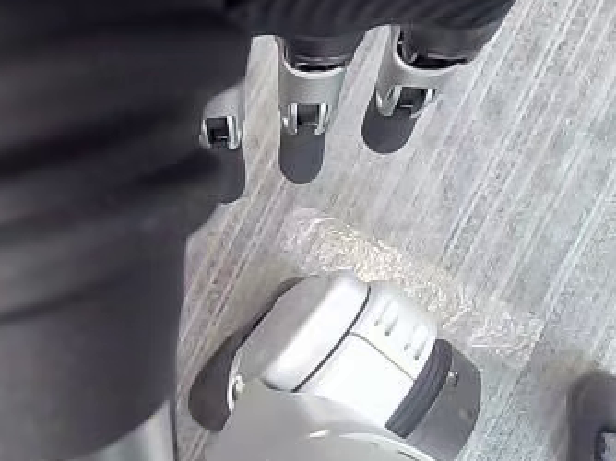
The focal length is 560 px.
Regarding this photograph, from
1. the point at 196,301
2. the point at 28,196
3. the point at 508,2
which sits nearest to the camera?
the point at 28,196

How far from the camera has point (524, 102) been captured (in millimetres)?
653

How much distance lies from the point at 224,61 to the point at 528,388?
0.671 meters

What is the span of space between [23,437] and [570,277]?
67.8cm

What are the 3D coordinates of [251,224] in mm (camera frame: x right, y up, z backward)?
(-63, 7, -622)

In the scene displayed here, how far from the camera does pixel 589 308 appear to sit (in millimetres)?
666

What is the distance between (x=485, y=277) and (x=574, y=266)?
0.091 metres

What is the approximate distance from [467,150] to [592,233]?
0.515 ft

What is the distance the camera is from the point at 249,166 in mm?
620

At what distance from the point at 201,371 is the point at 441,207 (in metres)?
0.319

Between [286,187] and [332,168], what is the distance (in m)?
0.053

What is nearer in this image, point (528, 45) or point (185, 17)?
point (185, 17)

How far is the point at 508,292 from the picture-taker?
656 mm

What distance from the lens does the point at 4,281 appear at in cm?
5.0

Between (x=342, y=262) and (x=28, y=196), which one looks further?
(x=342, y=262)

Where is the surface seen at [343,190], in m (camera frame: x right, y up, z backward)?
(0.037, 0.043, -0.633)

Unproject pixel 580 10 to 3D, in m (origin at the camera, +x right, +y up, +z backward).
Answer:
(0.275, 0.229, -0.657)

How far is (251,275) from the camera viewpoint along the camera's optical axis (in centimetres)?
62.4

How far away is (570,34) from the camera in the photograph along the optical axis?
657mm

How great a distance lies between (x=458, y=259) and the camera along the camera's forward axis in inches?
25.55

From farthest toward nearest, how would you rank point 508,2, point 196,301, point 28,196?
point 196,301 → point 508,2 → point 28,196

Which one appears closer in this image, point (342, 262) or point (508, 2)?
point (508, 2)

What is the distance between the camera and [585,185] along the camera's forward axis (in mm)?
662
